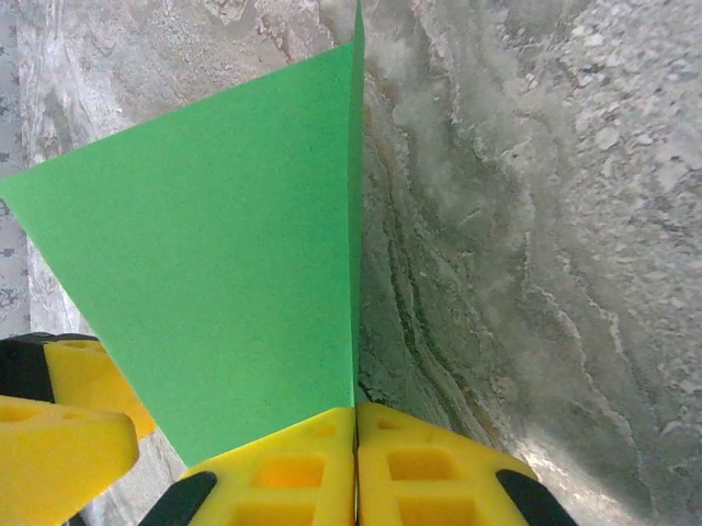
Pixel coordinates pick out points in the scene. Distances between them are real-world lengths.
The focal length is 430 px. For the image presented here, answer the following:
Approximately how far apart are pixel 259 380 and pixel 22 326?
0.561 metres

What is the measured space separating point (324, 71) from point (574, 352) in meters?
0.088

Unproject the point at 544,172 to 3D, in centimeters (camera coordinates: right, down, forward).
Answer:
(4.1, -1.9, 9.0)

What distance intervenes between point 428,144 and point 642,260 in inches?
2.16

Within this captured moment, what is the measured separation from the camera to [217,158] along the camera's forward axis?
12.0 cm

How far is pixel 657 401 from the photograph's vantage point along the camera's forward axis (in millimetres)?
79

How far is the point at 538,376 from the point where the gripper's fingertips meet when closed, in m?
0.041

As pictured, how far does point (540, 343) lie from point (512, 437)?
24 millimetres

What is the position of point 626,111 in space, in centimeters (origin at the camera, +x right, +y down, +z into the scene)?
(5.1, -2.8, 7.9)

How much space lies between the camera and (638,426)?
3.21 inches

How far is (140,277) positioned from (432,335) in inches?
3.60

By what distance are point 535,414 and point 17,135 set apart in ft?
1.981

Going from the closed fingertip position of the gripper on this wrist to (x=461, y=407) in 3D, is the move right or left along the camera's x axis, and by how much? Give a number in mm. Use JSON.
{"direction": "right", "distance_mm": 27}

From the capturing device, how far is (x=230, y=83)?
0.170 meters

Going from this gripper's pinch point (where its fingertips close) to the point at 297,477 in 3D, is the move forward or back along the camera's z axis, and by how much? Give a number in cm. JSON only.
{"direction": "back", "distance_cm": 2.1}

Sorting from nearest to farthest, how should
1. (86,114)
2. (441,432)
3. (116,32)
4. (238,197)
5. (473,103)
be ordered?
(441,432), (473,103), (238,197), (116,32), (86,114)

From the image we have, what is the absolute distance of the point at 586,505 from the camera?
0.089m

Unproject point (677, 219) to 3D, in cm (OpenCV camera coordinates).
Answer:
(5.7, -0.8, 7.5)

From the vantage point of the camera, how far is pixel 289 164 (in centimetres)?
11.6

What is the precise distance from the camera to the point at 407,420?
81 millimetres

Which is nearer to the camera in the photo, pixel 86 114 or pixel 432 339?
pixel 432 339

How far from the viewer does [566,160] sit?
3.42 inches

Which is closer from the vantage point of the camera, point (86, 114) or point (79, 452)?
point (79, 452)

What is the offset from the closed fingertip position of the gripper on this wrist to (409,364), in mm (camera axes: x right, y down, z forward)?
(15, -7, 26)

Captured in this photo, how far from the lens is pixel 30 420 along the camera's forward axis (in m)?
0.110

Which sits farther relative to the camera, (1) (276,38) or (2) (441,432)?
(1) (276,38)

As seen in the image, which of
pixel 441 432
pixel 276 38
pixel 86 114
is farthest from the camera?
pixel 86 114
